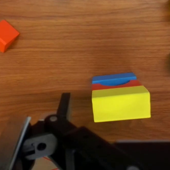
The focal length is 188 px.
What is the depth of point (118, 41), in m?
0.267
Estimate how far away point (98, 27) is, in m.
0.263
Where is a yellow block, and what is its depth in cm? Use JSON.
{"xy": [121, 107], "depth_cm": 19.3}
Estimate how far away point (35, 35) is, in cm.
27.0
